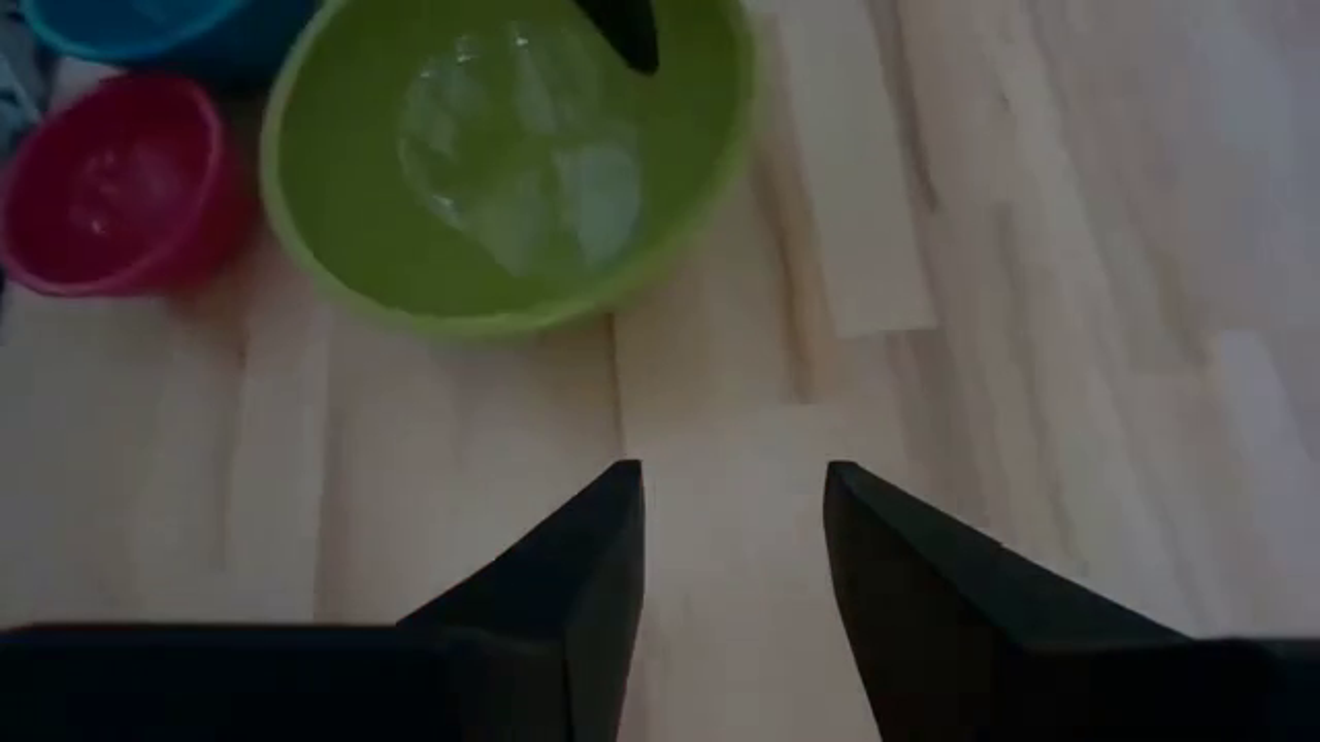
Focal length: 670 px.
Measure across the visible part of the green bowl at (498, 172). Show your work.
True size: about 17.2 cm
Opposite edges: (262, 167), (737, 167)
Size in pixels = 737 - 262 = 475 px
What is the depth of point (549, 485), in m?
0.284
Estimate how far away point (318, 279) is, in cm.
22.9
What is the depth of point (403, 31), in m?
0.283
